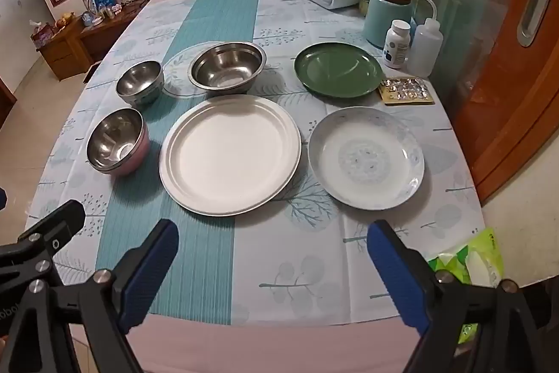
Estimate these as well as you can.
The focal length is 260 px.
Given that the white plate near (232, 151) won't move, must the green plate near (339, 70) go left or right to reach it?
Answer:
left
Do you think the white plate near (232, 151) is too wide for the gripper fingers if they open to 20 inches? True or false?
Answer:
False.
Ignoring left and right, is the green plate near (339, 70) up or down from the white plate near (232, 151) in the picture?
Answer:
up
